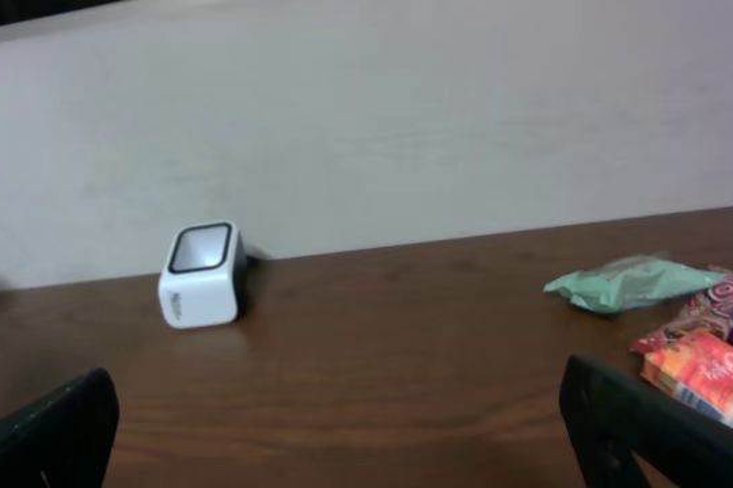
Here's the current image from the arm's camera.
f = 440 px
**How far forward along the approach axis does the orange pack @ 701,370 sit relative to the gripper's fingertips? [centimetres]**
16.6 cm

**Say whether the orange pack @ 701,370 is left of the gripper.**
no

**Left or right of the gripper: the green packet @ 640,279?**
right

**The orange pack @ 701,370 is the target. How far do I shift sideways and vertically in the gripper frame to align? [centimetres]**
right by 25.3 cm, then down by 13.3 cm

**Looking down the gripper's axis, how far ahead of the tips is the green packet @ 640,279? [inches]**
11.0 in

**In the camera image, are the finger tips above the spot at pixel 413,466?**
yes

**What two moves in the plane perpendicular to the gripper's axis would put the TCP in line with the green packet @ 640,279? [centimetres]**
right by 28.2 cm, then down by 12.6 cm

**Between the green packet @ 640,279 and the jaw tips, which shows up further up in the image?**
the green packet @ 640,279

